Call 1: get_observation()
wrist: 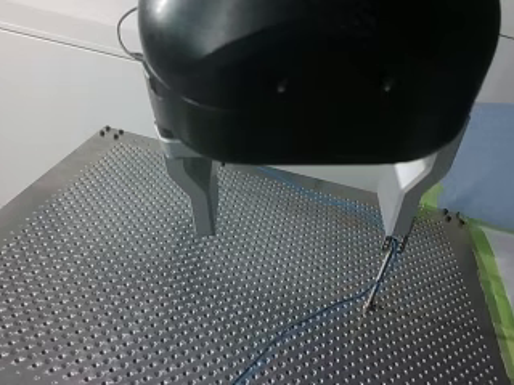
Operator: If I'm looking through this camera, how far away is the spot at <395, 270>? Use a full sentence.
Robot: From the viewpoint of this photo, the spot at <395, 270> is 0.836 meters away.
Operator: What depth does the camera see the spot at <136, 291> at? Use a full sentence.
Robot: Along the camera's viewing axis, the spot at <136, 291> is 0.669 meters out.
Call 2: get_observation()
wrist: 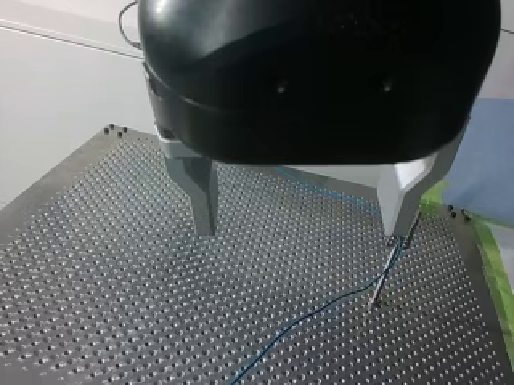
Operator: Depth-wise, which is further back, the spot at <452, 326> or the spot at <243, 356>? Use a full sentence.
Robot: Between the spot at <452, 326> and the spot at <243, 356>, the greater distance from the camera belongs to the spot at <452, 326>.
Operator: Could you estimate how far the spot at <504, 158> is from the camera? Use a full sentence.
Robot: Looking through the camera, the spot at <504, 158> is about 1.293 meters away.
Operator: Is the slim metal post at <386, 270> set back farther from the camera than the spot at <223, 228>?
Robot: no
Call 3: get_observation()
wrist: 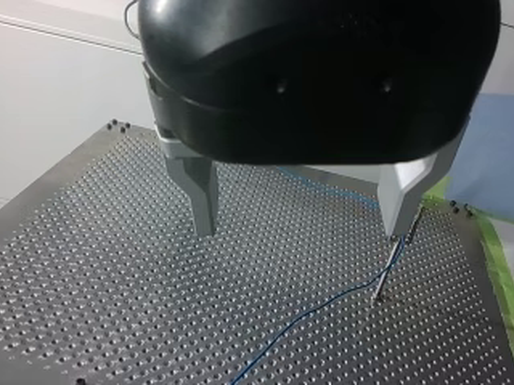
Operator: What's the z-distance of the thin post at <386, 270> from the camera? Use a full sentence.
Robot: Seen from the camera, the thin post at <386, 270> lies at a depth of 0.713 meters.
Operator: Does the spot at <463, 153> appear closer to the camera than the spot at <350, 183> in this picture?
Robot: no
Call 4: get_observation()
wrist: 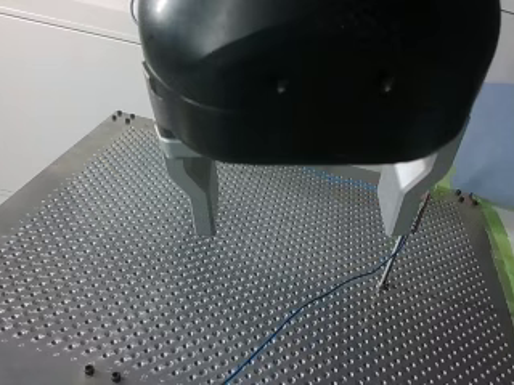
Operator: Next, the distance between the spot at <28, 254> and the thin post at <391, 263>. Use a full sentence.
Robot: As the crow flies, the spot at <28, 254> to the thin post at <391, 263> is 0.512 meters.
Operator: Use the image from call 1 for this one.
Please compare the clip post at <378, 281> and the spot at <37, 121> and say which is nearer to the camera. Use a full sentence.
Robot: Of the spot at <37, 121> and the clip post at <378, 281>, the one nearer the lens is the clip post at <378, 281>.
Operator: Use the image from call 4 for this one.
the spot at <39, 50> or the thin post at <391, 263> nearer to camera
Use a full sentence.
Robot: Between the spot at <39, 50> and the thin post at <391, 263>, the one more in the foreground is the thin post at <391, 263>.
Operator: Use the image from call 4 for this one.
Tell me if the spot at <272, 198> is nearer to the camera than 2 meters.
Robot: yes
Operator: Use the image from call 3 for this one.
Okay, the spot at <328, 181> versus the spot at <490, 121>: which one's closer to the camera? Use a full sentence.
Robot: The spot at <328, 181> and the spot at <490, 121> differ in depth, and the closer of them is the spot at <328, 181>.
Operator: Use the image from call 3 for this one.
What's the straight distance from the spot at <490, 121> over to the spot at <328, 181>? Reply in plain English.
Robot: Straight-line distance, the spot at <490, 121> to the spot at <328, 181>: 0.610 meters.
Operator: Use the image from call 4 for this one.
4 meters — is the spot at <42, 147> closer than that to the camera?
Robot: yes
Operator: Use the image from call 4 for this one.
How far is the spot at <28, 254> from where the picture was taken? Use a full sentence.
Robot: The z-distance from the camera to the spot at <28, 254> is 0.663 meters.
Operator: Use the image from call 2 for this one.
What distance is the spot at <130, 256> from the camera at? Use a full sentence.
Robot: The camera is separated from the spot at <130, 256> by 0.723 meters.
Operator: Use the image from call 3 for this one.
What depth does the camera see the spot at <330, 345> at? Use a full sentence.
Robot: From where the picture was taken, the spot at <330, 345> is about 0.631 meters away.
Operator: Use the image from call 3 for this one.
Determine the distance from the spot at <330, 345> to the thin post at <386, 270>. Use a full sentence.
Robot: As the crow flies, the spot at <330, 345> to the thin post at <386, 270> is 0.152 meters.
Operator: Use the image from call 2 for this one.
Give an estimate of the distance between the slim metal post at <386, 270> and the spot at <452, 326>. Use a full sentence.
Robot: The Euclidean distance from the slim metal post at <386, 270> to the spot at <452, 326> measures 0.134 meters.
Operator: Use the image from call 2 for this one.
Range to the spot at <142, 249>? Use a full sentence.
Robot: By my estimate, the spot at <142, 249> is 0.743 meters from the camera.
